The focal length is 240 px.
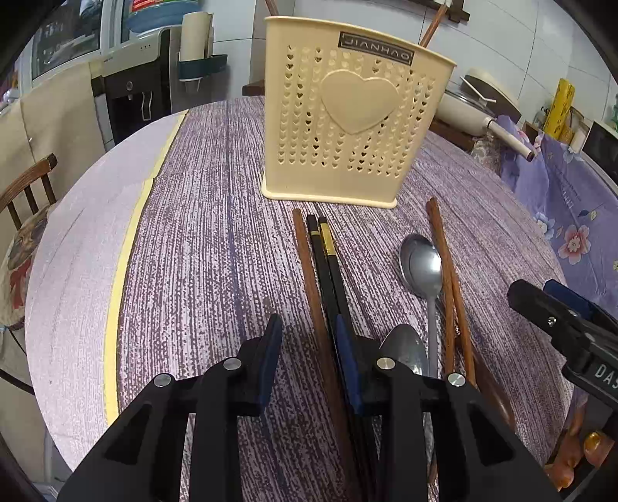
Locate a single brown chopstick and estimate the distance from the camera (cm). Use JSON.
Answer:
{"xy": [304, 254], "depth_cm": 16.2}

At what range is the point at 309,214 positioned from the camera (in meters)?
0.19

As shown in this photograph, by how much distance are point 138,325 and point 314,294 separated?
0.11 meters

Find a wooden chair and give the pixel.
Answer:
(27, 185)

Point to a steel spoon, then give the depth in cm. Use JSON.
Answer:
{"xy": [420, 266], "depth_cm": 15.0}

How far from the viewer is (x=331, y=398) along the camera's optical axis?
10.7cm

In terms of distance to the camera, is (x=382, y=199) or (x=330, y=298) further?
(x=382, y=199)

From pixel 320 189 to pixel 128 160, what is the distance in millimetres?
269

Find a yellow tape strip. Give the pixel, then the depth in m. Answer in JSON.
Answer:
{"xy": [128, 251], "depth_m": 0.146}

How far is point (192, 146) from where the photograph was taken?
263 mm

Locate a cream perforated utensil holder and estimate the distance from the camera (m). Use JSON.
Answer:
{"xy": [347, 115], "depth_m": 0.145}

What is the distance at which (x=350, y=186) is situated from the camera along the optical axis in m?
0.20

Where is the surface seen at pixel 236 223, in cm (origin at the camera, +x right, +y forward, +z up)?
(-5.8, 17.9, 2.8)

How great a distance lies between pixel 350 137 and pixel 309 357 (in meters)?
0.15

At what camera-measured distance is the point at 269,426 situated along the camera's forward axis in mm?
94

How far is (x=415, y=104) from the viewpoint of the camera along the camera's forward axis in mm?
135

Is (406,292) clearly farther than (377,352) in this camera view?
Yes

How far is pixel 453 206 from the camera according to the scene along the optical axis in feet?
0.81

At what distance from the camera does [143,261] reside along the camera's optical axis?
14.3 cm

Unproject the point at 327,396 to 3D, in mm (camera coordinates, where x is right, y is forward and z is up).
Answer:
(9, 108, -71)

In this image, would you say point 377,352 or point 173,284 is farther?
point 173,284

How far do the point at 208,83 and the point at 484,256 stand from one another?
2.905 ft
